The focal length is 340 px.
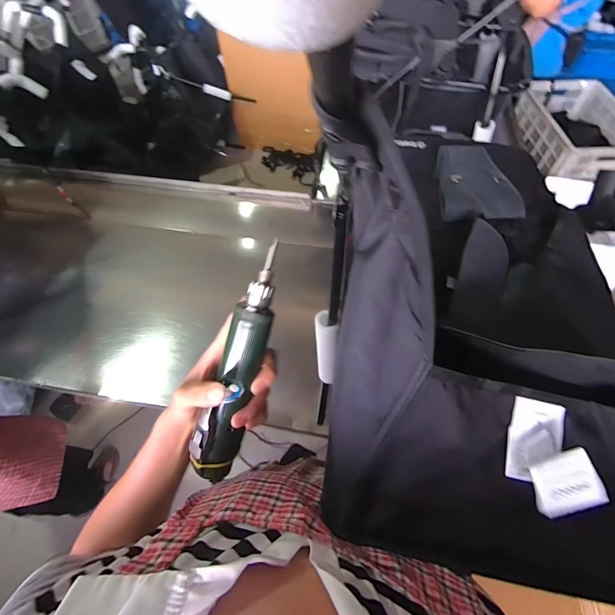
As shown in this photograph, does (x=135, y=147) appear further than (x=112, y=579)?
Yes

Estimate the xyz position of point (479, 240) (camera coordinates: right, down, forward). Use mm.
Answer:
(255, -99, 499)

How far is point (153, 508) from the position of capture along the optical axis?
36.9 centimetres

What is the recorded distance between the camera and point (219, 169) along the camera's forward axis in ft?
7.010

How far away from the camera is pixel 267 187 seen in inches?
86.54

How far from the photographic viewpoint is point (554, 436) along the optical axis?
1.072 feet

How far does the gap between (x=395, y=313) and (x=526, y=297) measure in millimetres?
305

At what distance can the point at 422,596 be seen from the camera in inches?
9.23

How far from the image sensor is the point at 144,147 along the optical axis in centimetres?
181.6

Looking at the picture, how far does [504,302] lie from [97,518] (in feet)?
1.823

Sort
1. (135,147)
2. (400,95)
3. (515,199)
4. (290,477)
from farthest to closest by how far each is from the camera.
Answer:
(135,147), (400,95), (515,199), (290,477)

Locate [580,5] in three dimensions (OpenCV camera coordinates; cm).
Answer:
(107.1, -118.6, 129.6)

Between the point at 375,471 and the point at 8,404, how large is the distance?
1.478 meters

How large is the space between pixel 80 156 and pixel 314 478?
5.719ft

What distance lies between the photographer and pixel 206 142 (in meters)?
2.052

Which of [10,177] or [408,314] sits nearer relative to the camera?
[408,314]

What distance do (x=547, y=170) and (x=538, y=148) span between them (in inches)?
3.95

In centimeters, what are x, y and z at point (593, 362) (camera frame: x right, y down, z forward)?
(26.1, 4.9, 31.2)

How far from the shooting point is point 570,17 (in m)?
1.325

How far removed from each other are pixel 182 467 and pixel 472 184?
62.3 centimetres

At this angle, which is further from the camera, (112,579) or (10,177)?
(10,177)

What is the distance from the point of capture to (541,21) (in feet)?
4.369

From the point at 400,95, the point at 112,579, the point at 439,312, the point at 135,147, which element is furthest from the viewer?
the point at 135,147
